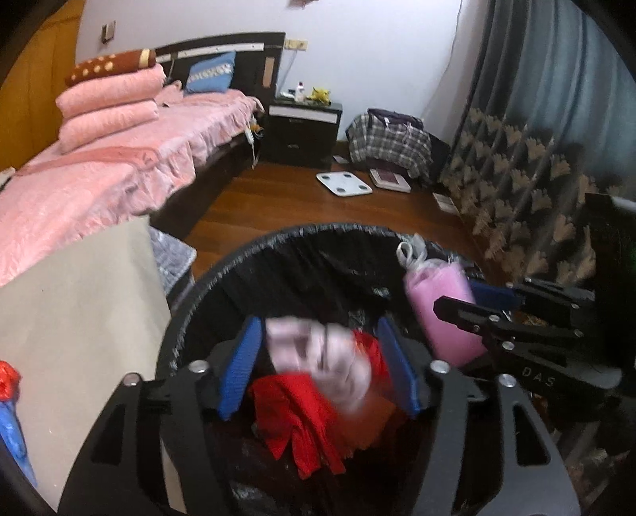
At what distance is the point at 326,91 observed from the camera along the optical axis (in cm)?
145.6

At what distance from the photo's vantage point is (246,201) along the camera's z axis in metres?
1.238

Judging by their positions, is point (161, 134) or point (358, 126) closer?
point (161, 134)

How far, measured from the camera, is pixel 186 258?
0.399 m

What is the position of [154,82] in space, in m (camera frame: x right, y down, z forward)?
(-0.808, -0.871, 0.732)

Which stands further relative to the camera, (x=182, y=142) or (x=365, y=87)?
(x=365, y=87)

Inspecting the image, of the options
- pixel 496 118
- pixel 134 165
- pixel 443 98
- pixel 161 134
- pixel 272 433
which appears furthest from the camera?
pixel 443 98

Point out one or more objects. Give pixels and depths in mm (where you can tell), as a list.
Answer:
- counter [80, 298]
- bin [239, 258]: 227 mm
- pale cloth wad [318, 361]

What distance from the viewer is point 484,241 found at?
1.168 meters

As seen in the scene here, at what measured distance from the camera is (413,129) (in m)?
1.479

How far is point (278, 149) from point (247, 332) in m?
1.680

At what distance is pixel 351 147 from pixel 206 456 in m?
1.806

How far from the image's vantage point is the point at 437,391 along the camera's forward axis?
6.4 cm

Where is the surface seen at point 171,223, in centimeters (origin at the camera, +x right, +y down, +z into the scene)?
(-56.2, -14.1, 79.3)

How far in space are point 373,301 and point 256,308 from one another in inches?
6.30

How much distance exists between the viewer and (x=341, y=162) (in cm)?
179.5

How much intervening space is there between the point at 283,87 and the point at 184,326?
1964 millimetres

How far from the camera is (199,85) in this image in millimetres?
1248
